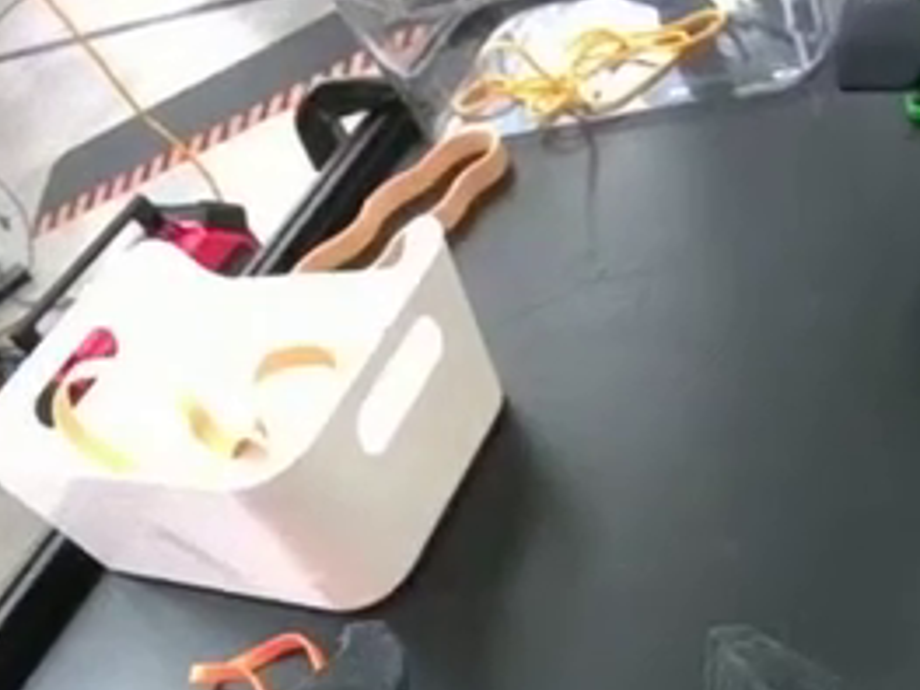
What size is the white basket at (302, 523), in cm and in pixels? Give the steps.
Actual span ~ 16.0 cm
Edges: (134, 572), (368, 270)
Span in pixels = sqrt((368 - 134)**2 + (572 - 270)**2) = 382 px
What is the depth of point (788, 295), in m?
0.439
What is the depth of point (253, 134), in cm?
301.9
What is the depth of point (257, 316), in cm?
51.5
